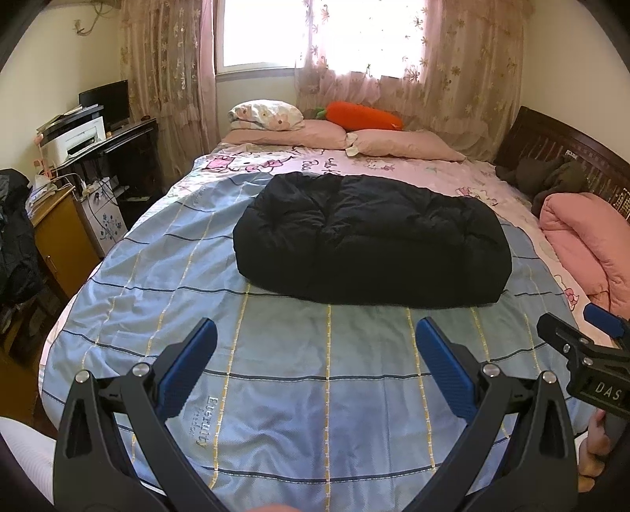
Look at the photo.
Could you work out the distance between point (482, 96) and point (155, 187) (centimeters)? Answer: ~248.6 cm
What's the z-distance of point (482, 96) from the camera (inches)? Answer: I'd estimate 43.7 in.
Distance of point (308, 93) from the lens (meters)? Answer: 1.279 m from the camera.
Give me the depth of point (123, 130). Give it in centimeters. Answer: 109.2 cm, roughly.
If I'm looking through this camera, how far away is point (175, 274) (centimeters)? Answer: The depth is 45.6 cm.
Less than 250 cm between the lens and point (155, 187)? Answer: yes
